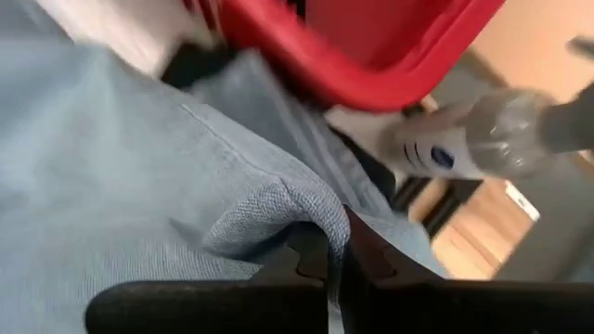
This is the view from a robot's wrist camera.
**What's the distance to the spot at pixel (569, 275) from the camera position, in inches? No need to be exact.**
18 inches.

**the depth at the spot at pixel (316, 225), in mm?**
84 millimetres.

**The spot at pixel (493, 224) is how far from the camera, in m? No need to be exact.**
0.43 metres.

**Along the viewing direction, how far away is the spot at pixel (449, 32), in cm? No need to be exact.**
18 centimetres.

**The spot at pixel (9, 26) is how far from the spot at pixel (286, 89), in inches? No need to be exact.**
13 inches.

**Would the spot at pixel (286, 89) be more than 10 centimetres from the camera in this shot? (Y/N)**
Y.

